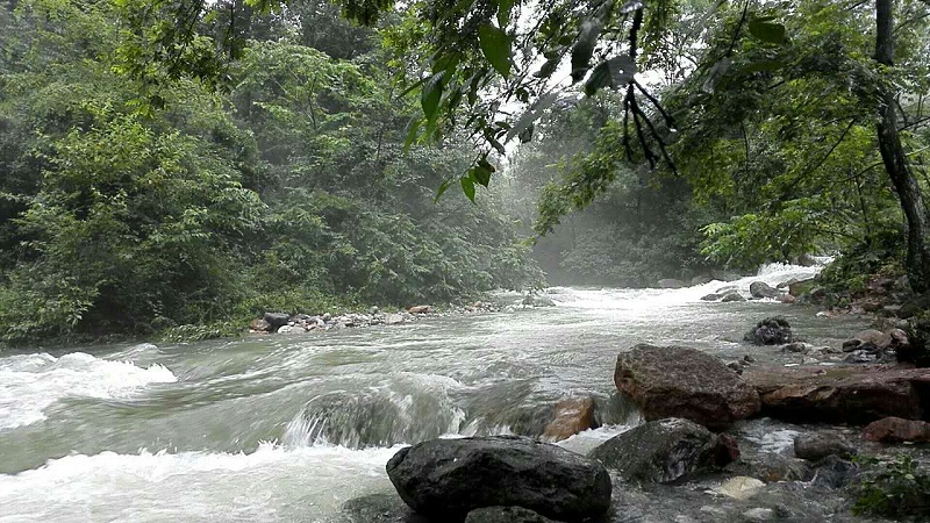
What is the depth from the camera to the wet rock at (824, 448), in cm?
331.6
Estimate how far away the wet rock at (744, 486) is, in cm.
307.8
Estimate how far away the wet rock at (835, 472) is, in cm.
308.8
